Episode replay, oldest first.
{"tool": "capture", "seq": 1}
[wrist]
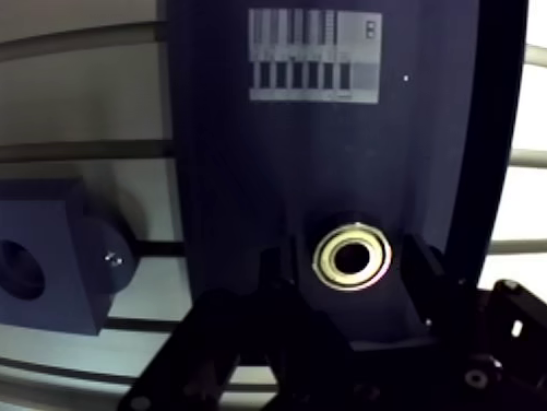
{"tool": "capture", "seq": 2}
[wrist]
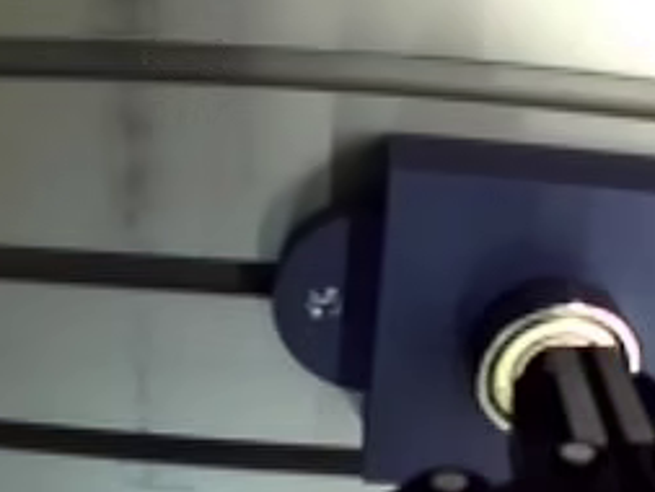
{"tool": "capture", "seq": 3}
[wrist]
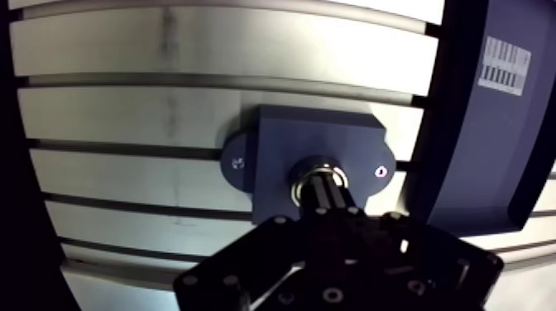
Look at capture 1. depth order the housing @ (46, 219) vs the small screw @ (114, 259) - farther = small screw
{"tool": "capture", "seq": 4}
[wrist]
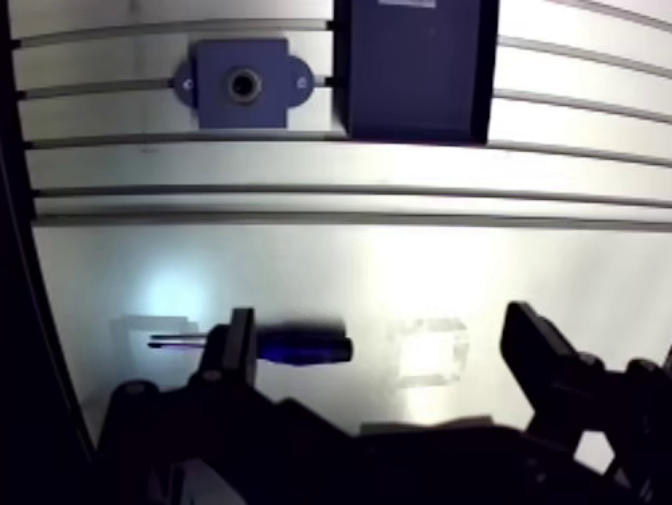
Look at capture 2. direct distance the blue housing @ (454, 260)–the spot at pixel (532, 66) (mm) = 45
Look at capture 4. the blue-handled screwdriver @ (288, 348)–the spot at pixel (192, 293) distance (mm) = 111
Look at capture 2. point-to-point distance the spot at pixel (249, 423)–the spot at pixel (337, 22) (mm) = 101
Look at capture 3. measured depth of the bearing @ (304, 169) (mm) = 180
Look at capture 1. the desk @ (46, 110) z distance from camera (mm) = 163
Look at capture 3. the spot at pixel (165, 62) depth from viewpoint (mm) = 177
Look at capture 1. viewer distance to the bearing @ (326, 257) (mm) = 174
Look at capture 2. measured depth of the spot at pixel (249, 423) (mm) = 244
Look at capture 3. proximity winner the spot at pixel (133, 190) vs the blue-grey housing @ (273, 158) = blue-grey housing @ (273, 158)
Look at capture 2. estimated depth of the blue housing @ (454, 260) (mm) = 197
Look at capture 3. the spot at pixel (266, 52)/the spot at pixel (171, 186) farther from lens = spot at pixel (171, 186)
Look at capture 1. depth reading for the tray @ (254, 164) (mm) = 170
